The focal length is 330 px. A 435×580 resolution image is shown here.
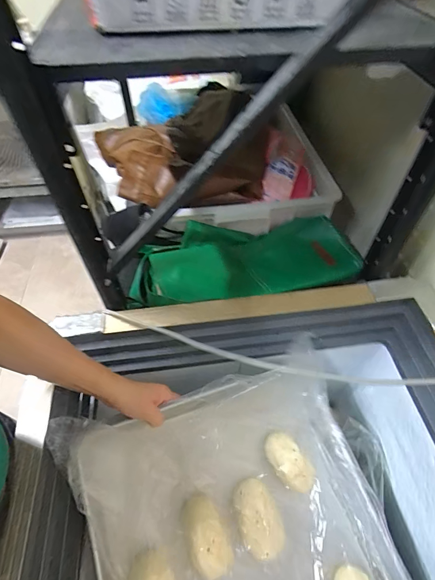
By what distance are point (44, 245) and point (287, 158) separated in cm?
171.1

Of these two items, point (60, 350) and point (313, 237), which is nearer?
point (60, 350)

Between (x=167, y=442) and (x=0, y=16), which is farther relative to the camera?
(x=167, y=442)

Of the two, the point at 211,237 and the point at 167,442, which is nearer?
the point at 167,442

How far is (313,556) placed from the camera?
489mm

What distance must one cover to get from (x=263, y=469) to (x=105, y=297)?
14.66 inches

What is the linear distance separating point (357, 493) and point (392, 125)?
33.02 inches

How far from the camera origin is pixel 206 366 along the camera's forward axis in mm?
591

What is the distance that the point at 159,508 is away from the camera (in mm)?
471

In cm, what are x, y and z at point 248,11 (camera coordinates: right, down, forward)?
(3.5, -31.6, 37.3)

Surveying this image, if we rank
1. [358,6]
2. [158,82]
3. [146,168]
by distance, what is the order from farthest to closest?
1. [158,82]
2. [146,168]
3. [358,6]

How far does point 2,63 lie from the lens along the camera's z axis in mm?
281

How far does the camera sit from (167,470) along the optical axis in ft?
1.644

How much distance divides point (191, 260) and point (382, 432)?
513mm

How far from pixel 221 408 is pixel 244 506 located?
5.53 inches

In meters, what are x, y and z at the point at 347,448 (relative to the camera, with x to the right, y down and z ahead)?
(0.216, 0.264, 0.547)

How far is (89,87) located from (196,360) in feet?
5.056

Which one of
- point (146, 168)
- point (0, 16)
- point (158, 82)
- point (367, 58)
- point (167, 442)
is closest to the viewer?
point (0, 16)

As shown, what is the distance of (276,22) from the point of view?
0.389 meters

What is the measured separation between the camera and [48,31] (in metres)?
0.410

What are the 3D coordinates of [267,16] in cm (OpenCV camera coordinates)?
(5.8, -31.7, 38.0)

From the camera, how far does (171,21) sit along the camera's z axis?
1.223 feet

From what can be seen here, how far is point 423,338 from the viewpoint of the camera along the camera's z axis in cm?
58.1
